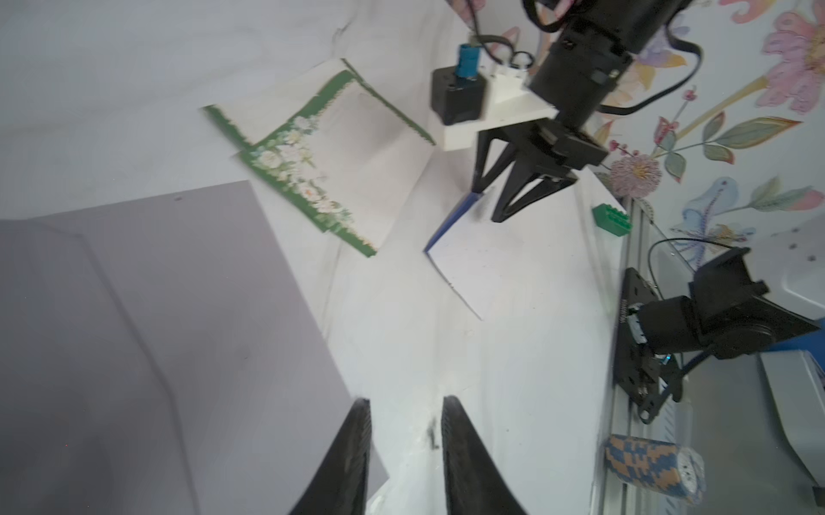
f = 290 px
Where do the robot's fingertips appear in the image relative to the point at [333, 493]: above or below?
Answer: above
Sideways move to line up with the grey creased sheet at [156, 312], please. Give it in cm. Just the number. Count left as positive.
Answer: 14.3
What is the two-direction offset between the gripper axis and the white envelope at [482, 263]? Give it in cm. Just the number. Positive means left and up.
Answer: -7.8, -6.2
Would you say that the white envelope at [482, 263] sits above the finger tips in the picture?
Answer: yes
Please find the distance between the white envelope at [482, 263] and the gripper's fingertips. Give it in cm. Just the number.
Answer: 22.9
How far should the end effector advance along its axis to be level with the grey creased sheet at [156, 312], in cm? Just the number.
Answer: 6.9
